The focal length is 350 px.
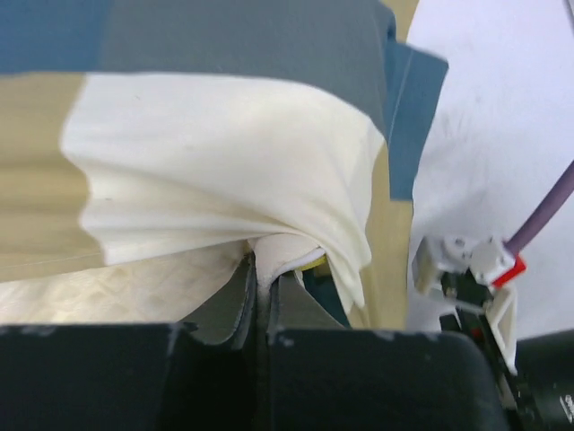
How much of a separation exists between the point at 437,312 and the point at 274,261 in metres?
0.288

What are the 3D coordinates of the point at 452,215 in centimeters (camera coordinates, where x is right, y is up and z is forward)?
(17.2, 0.4, 36.1)

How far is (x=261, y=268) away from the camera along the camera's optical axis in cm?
12.0

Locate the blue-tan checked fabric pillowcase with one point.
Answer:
(225, 171)

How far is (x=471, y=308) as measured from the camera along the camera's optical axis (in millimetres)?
196

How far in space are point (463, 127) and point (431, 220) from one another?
0.345ft

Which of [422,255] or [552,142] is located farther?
[552,142]

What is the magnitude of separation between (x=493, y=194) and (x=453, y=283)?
0.773 feet

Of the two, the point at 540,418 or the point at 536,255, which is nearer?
the point at 540,418

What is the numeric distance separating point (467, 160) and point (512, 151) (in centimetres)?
6.6

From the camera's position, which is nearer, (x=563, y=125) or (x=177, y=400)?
(x=177, y=400)

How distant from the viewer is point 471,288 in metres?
0.194

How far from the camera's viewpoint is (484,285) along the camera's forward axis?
193 mm

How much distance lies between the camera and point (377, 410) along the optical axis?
29mm

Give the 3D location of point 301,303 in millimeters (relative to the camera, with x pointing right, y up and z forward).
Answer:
(4, -21, 91)

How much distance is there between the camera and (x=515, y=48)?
0.388m

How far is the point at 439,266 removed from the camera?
0.634 ft

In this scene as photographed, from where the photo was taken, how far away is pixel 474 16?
1.217ft
